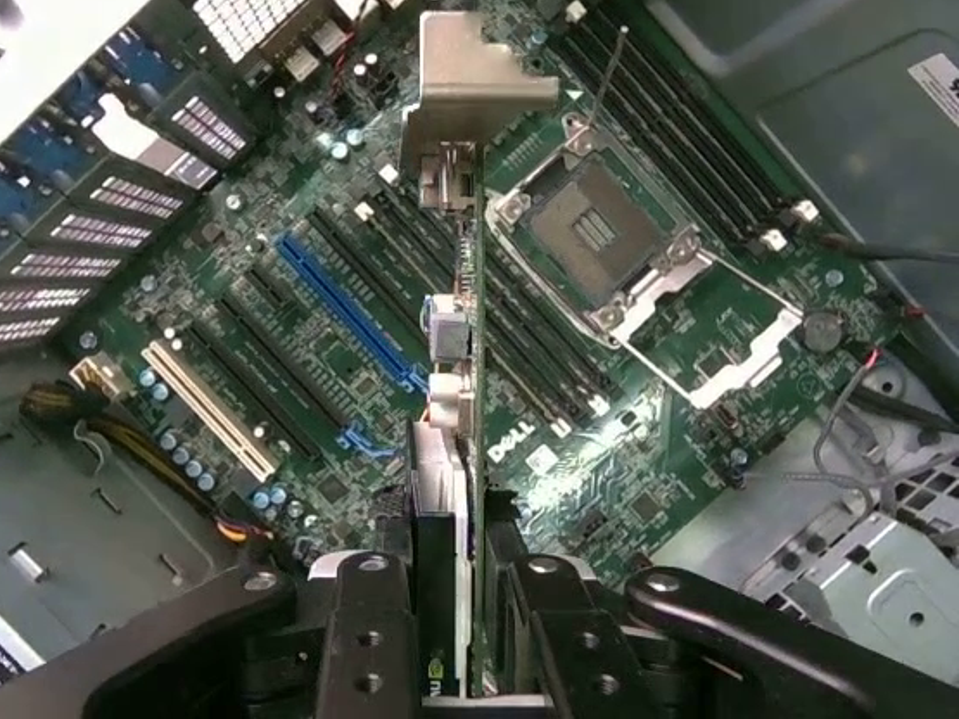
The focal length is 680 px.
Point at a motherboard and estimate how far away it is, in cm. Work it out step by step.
Pixel: (265, 337)
Edges: (277, 103), (691, 517)
Size in the image = sqrt((691 - 277)**2 + (517 - 103)**2) = 585 px
Real size ~ 29.2 cm
Distance from the camera = focal length * real size / size in the image = 680 * 29.2 / 585 = 33.9 cm
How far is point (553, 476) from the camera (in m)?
0.341
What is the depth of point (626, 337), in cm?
32.2
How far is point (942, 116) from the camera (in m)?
0.237
